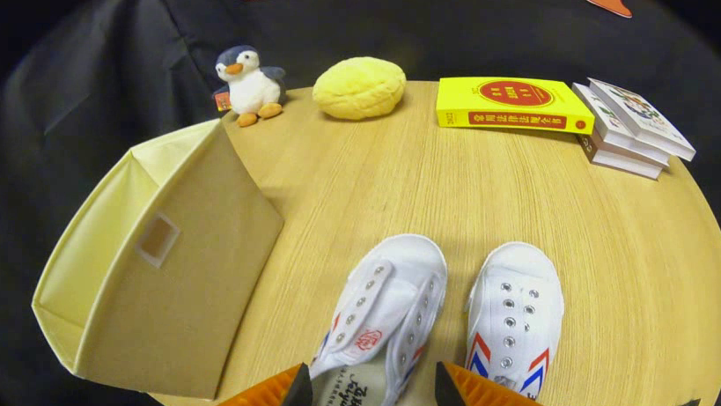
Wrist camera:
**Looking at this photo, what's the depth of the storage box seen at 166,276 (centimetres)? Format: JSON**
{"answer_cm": 18.3}

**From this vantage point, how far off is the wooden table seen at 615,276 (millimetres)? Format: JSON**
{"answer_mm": 219}

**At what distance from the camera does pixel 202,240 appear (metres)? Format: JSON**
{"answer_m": 0.224}

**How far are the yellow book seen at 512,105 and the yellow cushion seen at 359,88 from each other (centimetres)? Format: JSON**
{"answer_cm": 24.7}

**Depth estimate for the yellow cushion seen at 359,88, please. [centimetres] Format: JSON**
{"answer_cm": 45.0}

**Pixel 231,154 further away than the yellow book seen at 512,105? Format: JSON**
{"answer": false}

